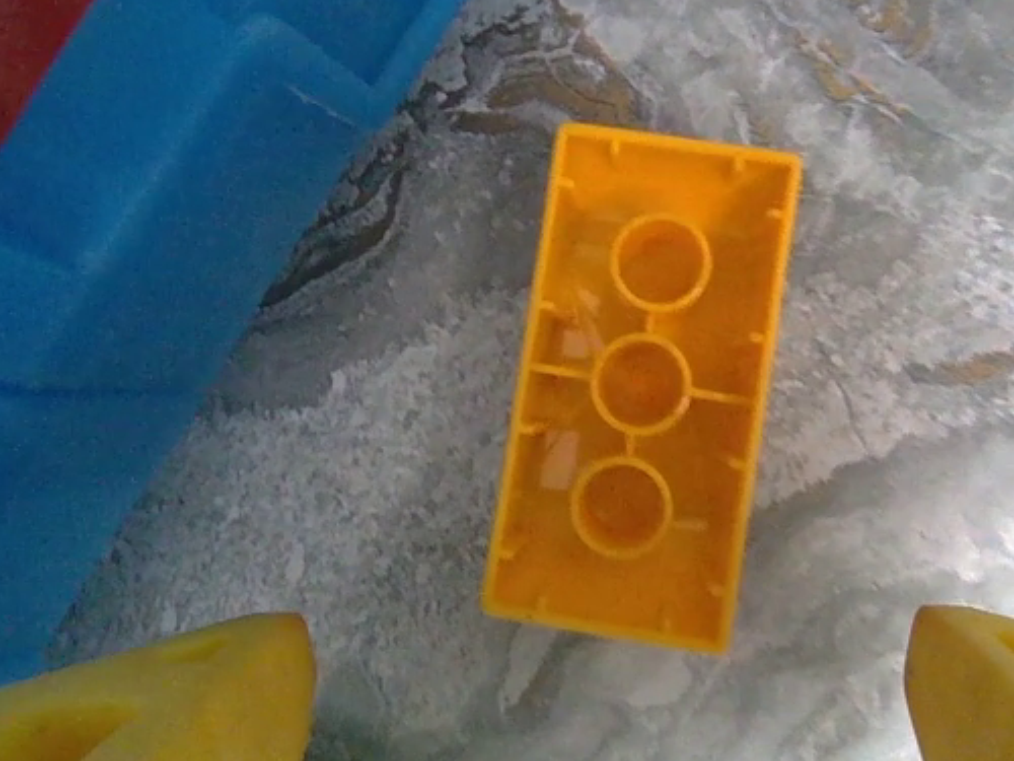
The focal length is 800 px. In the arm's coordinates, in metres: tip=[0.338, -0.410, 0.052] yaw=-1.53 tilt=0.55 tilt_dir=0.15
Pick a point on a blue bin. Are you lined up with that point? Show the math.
Blue bin: at (274, 5)
Where the gripper would land: (609, 635)
Gap right in the picture ≈ -0.033 m
Gap up in the picture ≈ 0.069 m
Picture right, in the arm's axes = (cos(yaw), sin(yaw)) = (cos(-1.53), sin(-1.53)) = (0.041, -0.999)
Picture up, in the arm's axes = (-sin(yaw), cos(yaw)) = (0.999, 0.041)
Move = gap right * picture right + gap up * picture up = -0.033 * (0.041, -0.999) + 0.069 * (0.999, 0.041) = (0.068, 0.036) m
Goal = tip + move = (0.338, -0.410) + (0.068, 0.036) = (0.406, -0.374) m
Distance to move = sqrt(0.068^2 + 0.036^2) = 0.077 m
Lined up (within 0.02 m)? 0.077 >= 0.02, so no
